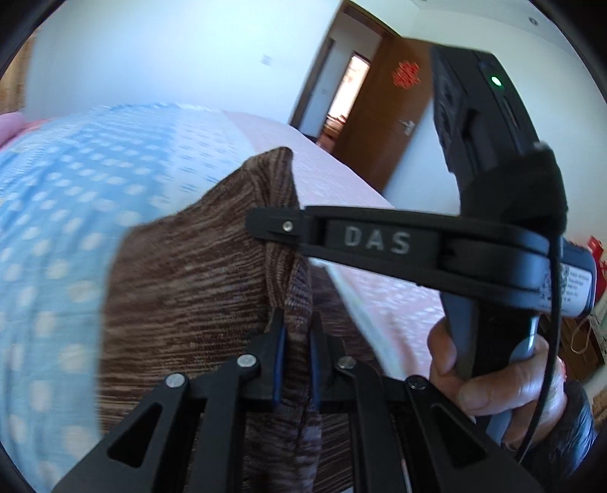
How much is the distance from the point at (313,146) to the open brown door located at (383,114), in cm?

169

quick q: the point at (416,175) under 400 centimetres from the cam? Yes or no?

Yes.

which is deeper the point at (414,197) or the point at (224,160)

point at (414,197)

